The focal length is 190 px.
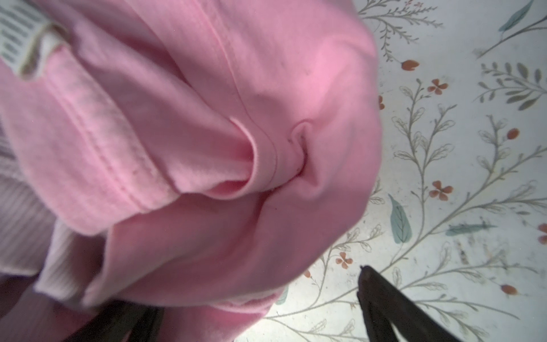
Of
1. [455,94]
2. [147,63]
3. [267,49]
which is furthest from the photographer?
[455,94]

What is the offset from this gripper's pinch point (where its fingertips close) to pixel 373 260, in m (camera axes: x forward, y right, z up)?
(0.057, 0.087, -0.018)

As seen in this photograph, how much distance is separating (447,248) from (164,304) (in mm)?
182

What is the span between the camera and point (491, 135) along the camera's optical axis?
13.7cm

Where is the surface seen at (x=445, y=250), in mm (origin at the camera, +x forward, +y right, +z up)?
(139, 130, -56)

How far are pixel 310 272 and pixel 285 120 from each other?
12.8 centimetres

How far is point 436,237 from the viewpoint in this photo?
141mm

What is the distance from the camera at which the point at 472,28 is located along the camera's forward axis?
147mm

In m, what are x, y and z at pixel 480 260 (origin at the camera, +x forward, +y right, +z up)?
(0.133, 0.149, -0.060)

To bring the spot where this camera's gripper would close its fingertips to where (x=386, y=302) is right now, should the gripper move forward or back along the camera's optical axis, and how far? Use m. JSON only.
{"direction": "back", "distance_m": 0.019}

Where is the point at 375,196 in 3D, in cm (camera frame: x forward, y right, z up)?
(15.5, 8.9, -2.1)

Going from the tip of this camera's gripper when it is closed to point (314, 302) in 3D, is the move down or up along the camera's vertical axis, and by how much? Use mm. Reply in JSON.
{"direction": "down", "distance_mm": 56}

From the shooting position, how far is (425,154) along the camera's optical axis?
5.84 inches

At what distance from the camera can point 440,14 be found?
154 mm

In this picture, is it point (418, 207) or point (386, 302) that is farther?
point (418, 207)

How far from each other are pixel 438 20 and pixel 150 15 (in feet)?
0.68

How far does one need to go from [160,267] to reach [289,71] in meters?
0.09

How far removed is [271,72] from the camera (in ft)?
0.29

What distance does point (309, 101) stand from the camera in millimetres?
101

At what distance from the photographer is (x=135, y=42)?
0.214ft

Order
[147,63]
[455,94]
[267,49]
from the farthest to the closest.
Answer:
1. [455,94]
2. [267,49]
3. [147,63]

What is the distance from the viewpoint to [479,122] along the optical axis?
0.14 metres

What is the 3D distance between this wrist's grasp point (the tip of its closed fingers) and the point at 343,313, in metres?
0.11

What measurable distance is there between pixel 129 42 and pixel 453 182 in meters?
0.20

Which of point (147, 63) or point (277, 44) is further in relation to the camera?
point (277, 44)

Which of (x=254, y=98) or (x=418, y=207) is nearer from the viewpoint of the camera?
(x=254, y=98)

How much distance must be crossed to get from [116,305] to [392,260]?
17.2 cm
